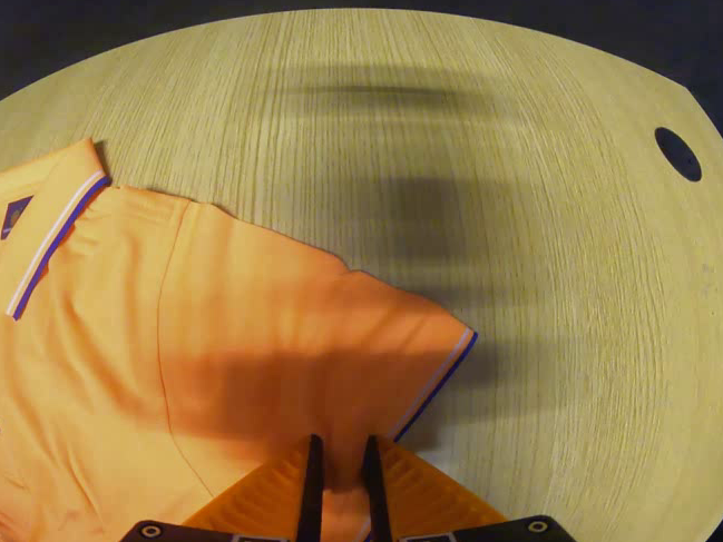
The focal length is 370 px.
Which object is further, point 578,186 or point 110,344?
point 578,186

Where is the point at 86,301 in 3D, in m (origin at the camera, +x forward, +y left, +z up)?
(0.133, 0.130, -0.014)

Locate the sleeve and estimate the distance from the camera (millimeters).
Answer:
(334,350), 137 millimeters

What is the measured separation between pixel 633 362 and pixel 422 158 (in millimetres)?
158

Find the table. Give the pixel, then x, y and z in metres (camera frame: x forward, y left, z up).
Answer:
(568, 326), at (0.142, -0.095, -0.027)

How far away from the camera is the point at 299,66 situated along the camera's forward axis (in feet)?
0.580

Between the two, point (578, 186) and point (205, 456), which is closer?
point (205, 456)

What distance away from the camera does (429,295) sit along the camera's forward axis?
0.478ft

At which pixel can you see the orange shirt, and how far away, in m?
(100, 361), 0.128 m

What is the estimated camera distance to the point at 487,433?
12.9cm

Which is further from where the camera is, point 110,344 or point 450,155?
point 450,155

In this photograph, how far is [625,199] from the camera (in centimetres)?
16.3

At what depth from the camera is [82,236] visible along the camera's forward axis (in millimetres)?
140

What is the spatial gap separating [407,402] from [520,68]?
0.239 m

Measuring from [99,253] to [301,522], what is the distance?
6.17 inches

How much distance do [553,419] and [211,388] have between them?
0.150 meters

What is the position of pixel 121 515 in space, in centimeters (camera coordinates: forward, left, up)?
(9.9, 11.0, -12.9)

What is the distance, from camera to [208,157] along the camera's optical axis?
0.159 m

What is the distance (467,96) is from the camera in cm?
17.5

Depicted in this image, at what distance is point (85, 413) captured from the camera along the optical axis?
11.8 cm
